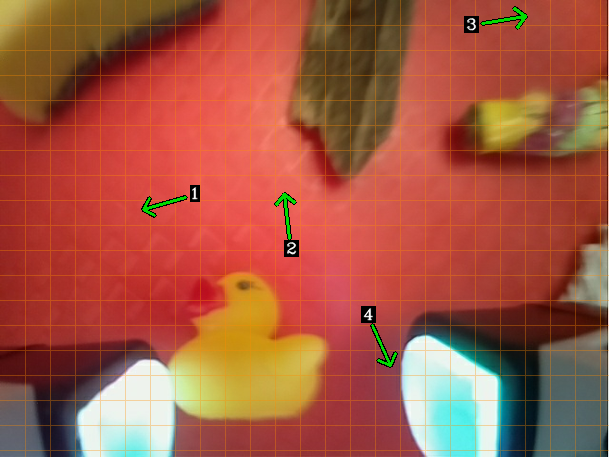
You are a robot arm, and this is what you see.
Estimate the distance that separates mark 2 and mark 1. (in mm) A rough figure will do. roughly 39 mm
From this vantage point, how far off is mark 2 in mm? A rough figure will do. roughly 87 mm
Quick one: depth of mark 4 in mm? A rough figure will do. roughly 89 mm
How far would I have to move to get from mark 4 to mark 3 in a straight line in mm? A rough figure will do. roughly 114 mm
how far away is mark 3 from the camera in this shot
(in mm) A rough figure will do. roughly 87 mm
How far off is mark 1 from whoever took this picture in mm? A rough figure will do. roughly 86 mm
